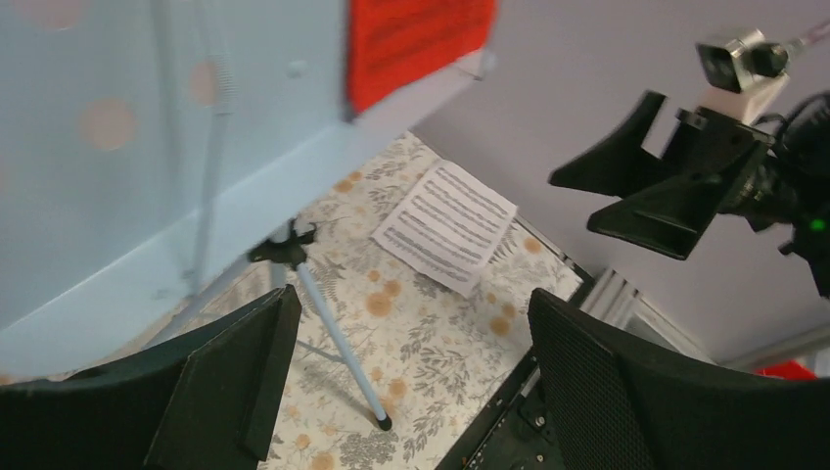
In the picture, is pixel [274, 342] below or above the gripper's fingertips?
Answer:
Pixel [274, 342] appears below the gripper's fingertips in the picture.
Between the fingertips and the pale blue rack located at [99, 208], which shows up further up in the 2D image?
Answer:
In the 2D image, the pale blue rack located at [99, 208] appears further up.
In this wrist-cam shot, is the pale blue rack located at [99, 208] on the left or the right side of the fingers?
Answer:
Left, no doubt.
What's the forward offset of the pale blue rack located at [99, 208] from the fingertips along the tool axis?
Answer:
1.0 inches in the pointing direction.
